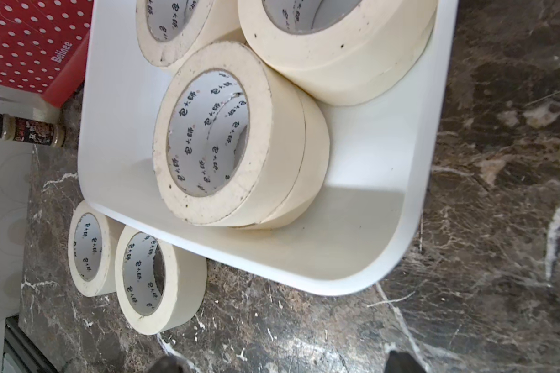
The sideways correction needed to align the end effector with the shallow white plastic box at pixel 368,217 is 6 centimeters to the right.
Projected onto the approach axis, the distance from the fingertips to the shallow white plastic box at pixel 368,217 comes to 13 centimeters.
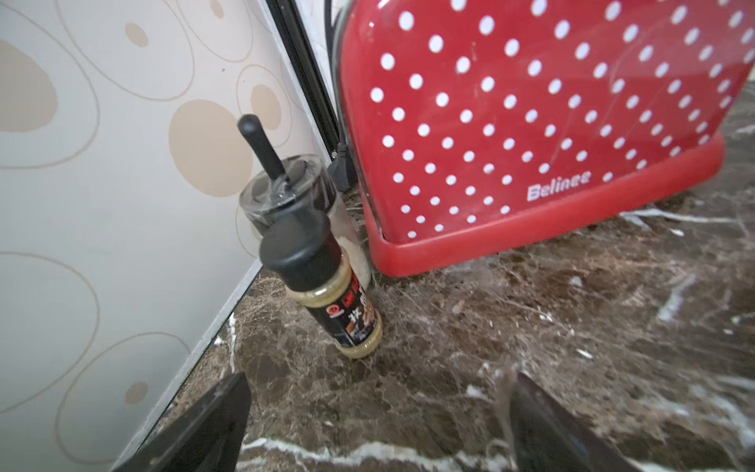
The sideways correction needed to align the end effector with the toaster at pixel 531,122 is 9 centimeters to the right.
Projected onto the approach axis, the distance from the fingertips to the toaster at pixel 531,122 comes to 10 centimeters.
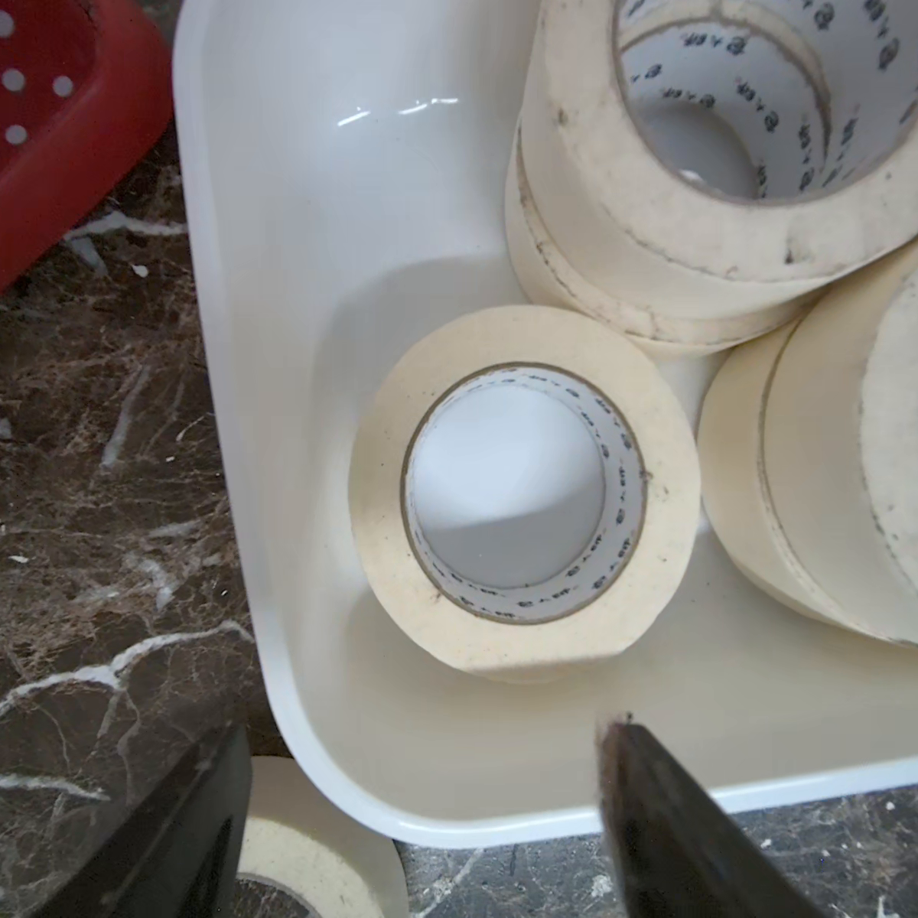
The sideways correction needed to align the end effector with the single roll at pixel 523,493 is 4 centimeters to the right.
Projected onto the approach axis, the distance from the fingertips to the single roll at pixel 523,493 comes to 12 centimeters.
